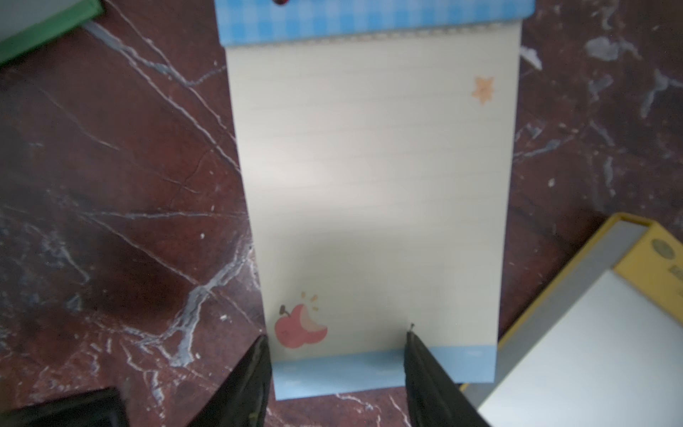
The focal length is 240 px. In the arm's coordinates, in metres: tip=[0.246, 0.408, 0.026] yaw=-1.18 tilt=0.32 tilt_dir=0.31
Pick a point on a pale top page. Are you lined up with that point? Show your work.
Pale top page: at (375, 152)
Spot straight below the gripper: (337, 346)
Gap right in the image ≈ 0.013 m
Gap up in the image ≈ 0.070 m
Image right, in the arm's axes = (cos(yaw), sin(yaw)) = (cos(-1.18), sin(-1.18)) = (0.381, -0.925)
Image up, in the arm's axes = (-sin(yaw), cos(yaw)) = (0.925, 0.381)
Move = gap right × image right + gap up × image up = 0.013 × (0.381, -0.925) + 0.070 × (0.925, 0.381) = (0.070, 0.015) m
New position = tip + move = (0.246, 0.408) + (0.070, 0.015) = (0.316, 0.423) m
Distance to move = √(0.070² + 0.015²) = 0.072 m
Lined up (within 0.02 m)? 0.072 ≥ 0.02, so no
